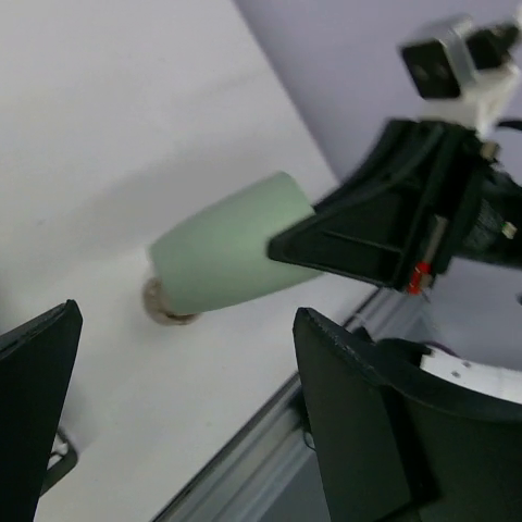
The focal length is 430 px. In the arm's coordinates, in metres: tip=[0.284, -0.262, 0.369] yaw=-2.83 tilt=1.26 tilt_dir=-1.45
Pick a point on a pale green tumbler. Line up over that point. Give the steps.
Pale green tumbler: pixel (212, 265)
Going straight down, the gripper lands at: (24, 372)
Gap right in the picture ≈ 0.064 m
Gap up in the picture ≈ 0.053 m
Picture right, in the arm's axes = (cos(yaw), sin(yaw)) = (cos(-2.83), sin(-2.83)) = (-0.952, -0.307)
Picture up, in the arm's axes = (-sin(yaw), cos(yaw)) = (0.307, -0.952)
Move = gap right × picture right + gap up × picture up = 0.064 × (-0.952, -0.307) + 0.053 × (0.307, -0.952) = (-0.045, -0.070) m
Target = tip + move = (0.284, -0.262) + (-0.045, -0.070) = (0.239, -0.332) m
Length of the move = √((-0.045)² + (-0.070)²) = 0.083 m
Lined up before the move (within 0.02 m)? 0.083 ≥ 0.02, so no
